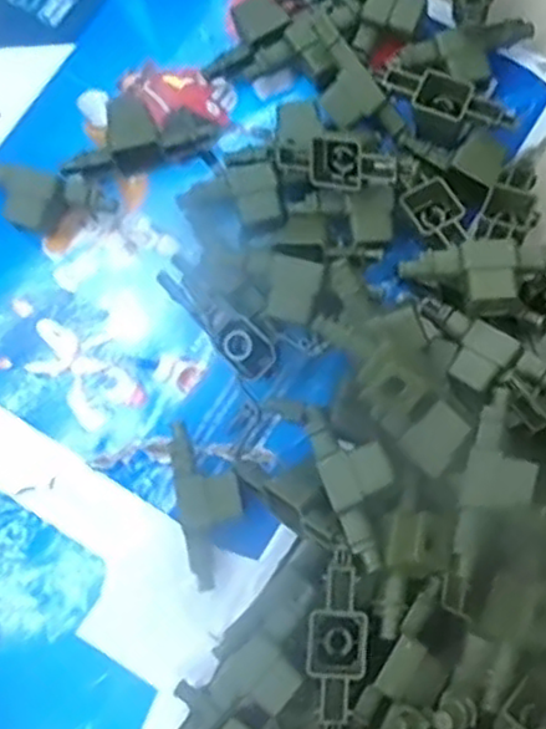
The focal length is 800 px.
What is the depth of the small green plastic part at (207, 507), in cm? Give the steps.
Opposite edges: (180, 424), (205, 591)
Physical span ≈ 6.9 cm
Span in pixels = √((205 - 180)² + (591 - 424)²) = 169 px
Depth = focal length × physical span / span in pixels = 800 × 6.9 / 169 = 32.7 cm
